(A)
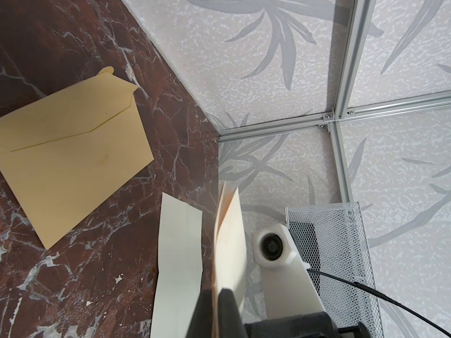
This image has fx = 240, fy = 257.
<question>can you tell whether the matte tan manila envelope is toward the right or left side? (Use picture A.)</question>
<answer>left</answer>
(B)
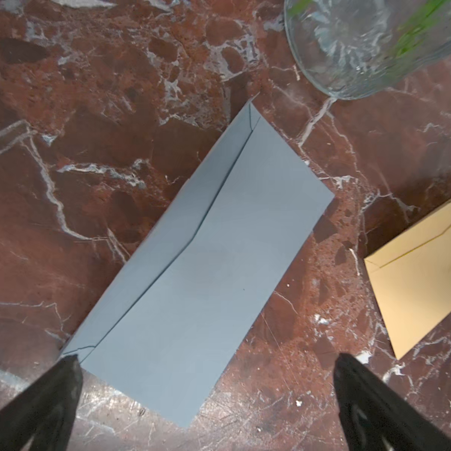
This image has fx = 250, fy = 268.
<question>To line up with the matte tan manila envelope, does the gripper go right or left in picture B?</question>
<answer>right</answer>
